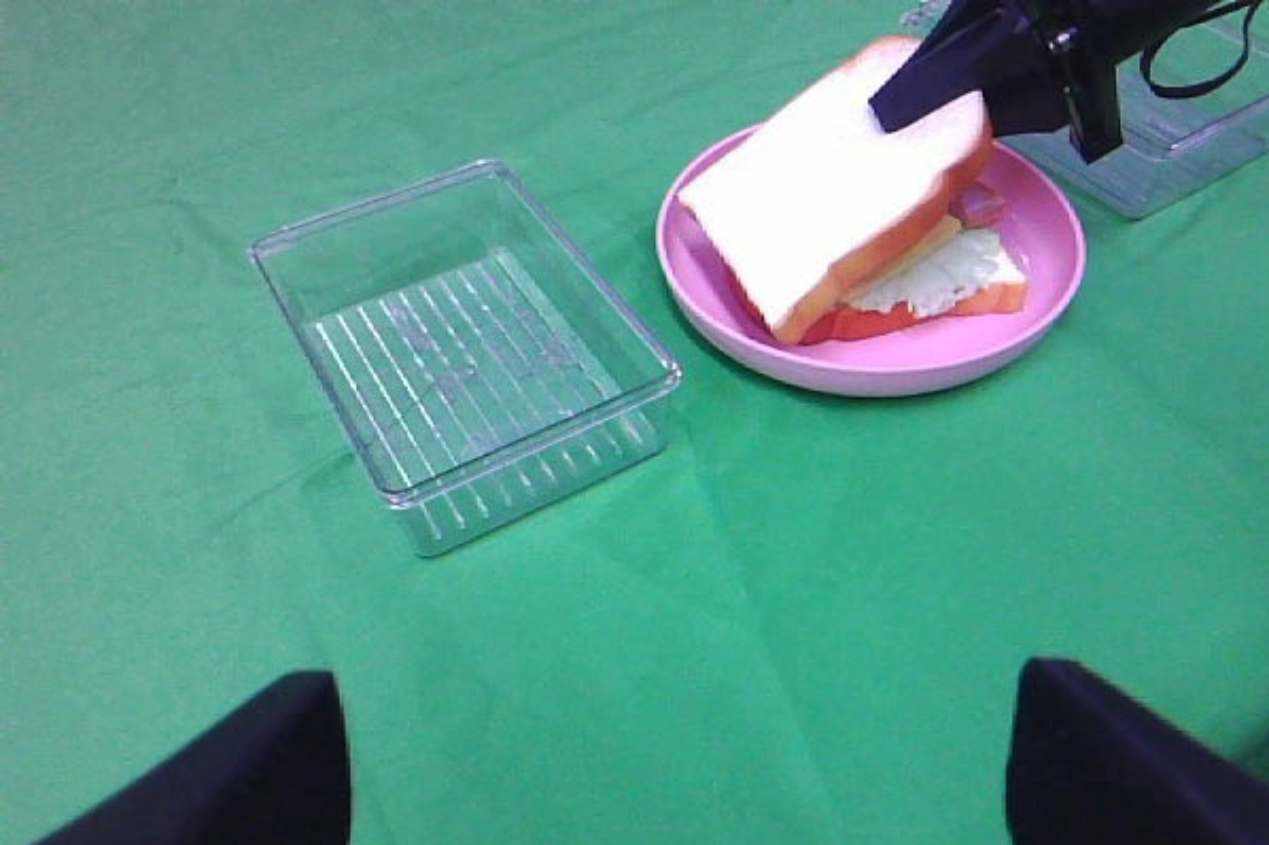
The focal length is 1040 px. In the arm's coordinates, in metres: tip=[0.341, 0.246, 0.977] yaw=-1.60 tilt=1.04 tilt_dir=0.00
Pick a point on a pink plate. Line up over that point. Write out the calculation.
Pink plate: at (945, 351)
Where the gripper would land: below the image
Offset right in the image ≈ 0.125 m
Offset up in the image ≈ 0.305 m
Image right, in the arm's axes = (cos(yaw), sin(yaw)) = (cos(-1.60), sin(-1.60)) = (-0.029, -1.000)
Image up, in the arm's axes = (-sin(yaw), cos(yaw)) = (1.000, -0.029)
Move = offset right × image right + offset up × image up = 0.125 × (-0.029, -1.000) + 0.305 × (1.000, -0.029) = (0.301, -0.134) m
New position = tip + move = (0.341, 0.246) + (0.301, -0.134) = (0.642, 0.112) m
Length of the move = √(0.301² + (-0.134)²) = 0.329 m
Already lined up (within 0.02 m)? 0.329 ≥ 0.02, so no
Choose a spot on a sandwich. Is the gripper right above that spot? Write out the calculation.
Sandwich: at (852, 232)
Where the gripper would land: below the image
Offset right in the image ≈ 0.076 m
Offset up in the image ≈ 0.323 m
Image right, in the arm's axes = (cos(yaw), sin(yaw)) = (cos(-1.60), sin(-1.60)) = (-0.029, -1.000)
Image up, in the arm's axes = (-sin(yaw), cos(yaw)) = (1.000, -0.029)
Move = offset right × image right + offset up × image up = 0.076 × (-0.029, -1.000) + 0.323 × (1.000, -0.029) = (0.321, -0.085) m
New position = tip + move = (0.341, 0.246) + (0.321, -0.085) = (0.662, 0.161) m
Length of the move = √(0.321² + (-0.085)²) = 0.332 m
Lined up (within 0.02 m)? 0.332 ≥ 0.02, so no
